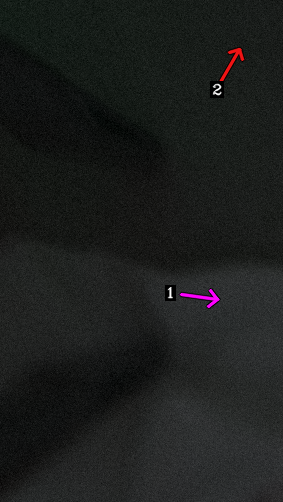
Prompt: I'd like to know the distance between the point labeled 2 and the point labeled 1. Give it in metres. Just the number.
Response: 0.053

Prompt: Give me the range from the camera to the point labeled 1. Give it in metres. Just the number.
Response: 0.097

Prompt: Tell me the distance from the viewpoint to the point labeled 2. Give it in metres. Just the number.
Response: 0.091

